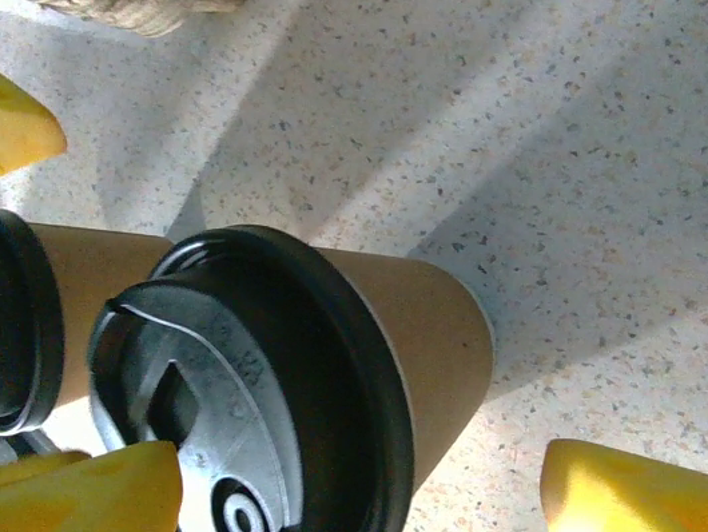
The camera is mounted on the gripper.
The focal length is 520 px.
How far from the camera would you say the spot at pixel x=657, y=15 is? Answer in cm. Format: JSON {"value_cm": 15.0}
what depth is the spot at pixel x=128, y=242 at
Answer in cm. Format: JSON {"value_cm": 23.5}
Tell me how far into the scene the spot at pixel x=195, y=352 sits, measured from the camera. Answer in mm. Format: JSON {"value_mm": 105}
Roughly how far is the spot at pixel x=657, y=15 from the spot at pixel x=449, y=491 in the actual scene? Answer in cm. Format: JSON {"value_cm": 17.2}
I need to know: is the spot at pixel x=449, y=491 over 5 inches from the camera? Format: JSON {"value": true}
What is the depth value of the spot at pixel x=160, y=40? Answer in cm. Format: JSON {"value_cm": 27.3}
